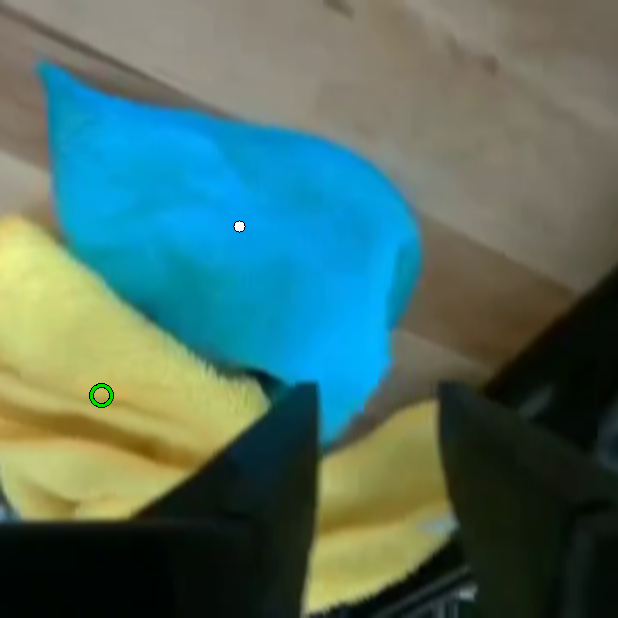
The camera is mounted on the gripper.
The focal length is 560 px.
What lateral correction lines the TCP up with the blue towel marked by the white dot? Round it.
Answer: left: 0.04 m
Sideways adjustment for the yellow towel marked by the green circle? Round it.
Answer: left: 0.08 m
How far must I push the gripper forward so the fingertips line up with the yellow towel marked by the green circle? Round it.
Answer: ~0.06 m
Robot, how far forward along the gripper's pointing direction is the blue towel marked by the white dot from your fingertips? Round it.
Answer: ~0.07 m
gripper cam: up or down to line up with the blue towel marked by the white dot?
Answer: up
